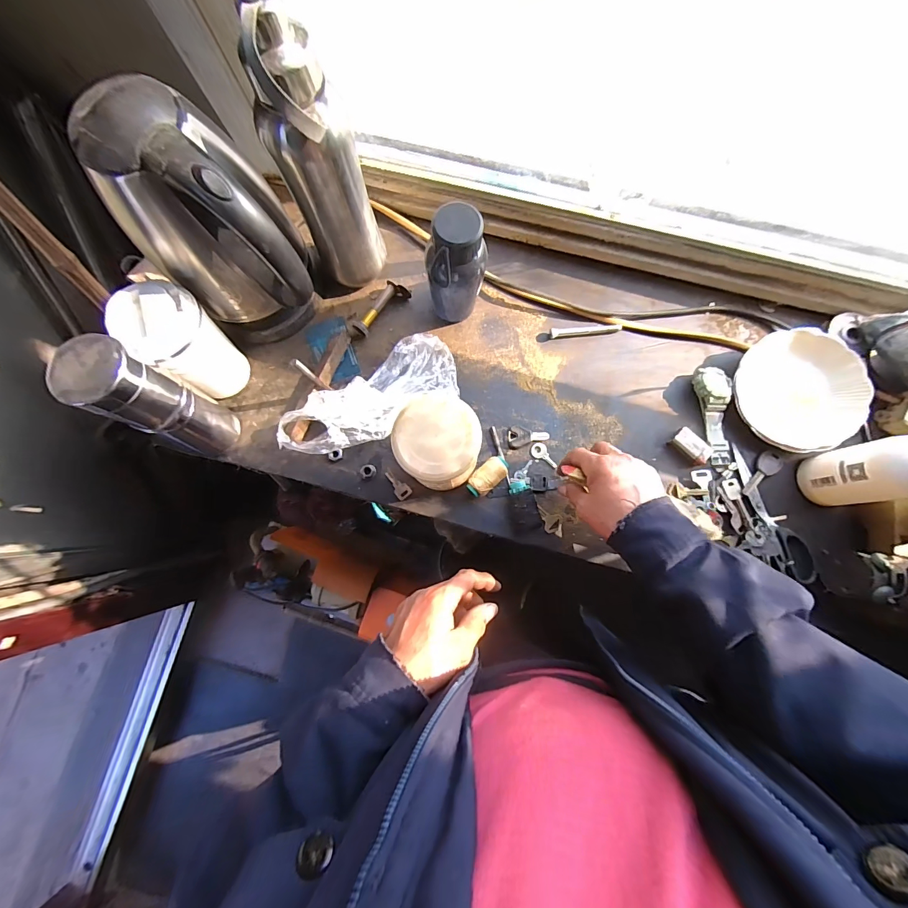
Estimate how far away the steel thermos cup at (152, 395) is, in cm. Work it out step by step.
Endpoints: (49, 357), (241, 431)
Actual span ~ 21.3 cm
Span in the image = sqrt((241 - 49)**2 + (431 - 357)**2) = 206 px
Focal length ~ 400 px
Distance from the camera = focal length * actual span / span in the image = 400 * 21.3 / 206 = 41.4 cm
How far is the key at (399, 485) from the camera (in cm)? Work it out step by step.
Endpoints: (388, 471), (403, 501)
Actual span ~ 4.0 cm
Span in the image = sqrt((403 - 388)**2 + (501 - 471)**2) = 34 px
Distance from the camera = focal length * actual span / span in the image = 400 * 4.0 / 34 = 47.1 cm
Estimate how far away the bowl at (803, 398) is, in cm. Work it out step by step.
Endpoints: (732, 391), (874, 391)
Actual span ~ 17.1 cm
Span in the image = 874 - 732 = 142 px
Distance from the camera = focal length * actual span / span in the image = 400 * 17.1 / 142 = 48.2 cm
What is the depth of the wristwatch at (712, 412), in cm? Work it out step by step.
Endpoints: (704, 366), (728, 465)
Actual span ~ 12.5 cm
Span in the image = sqrt((728 - 704)**2 + (465 - 366)**2) = 102 px
Distance from the camera = focal length * actual span / span in the image = 400 * 12.5 / 102 = 49.0 cm
